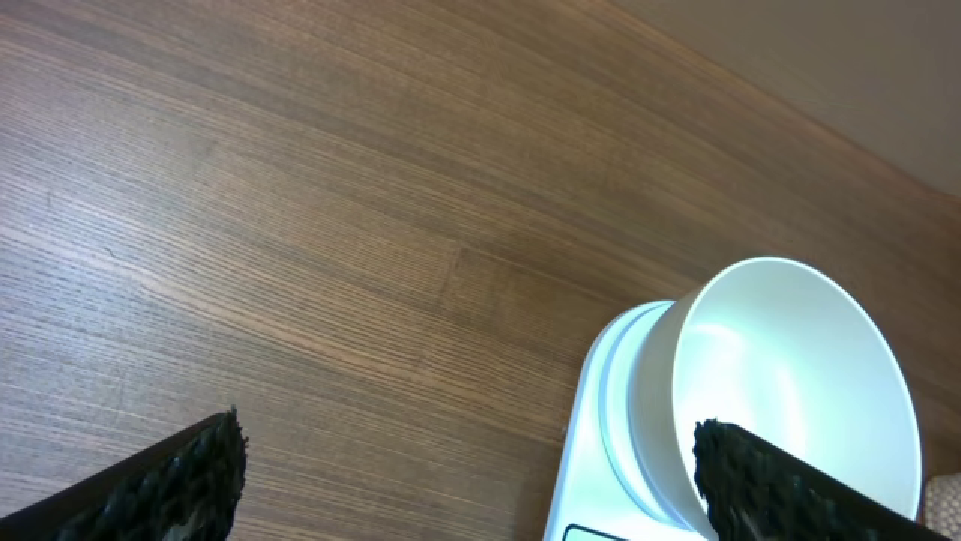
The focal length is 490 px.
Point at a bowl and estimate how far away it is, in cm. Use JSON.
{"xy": [789, 392], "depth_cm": 32.3}
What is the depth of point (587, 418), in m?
0.30
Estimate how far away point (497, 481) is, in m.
0.29
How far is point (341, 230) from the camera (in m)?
0.30
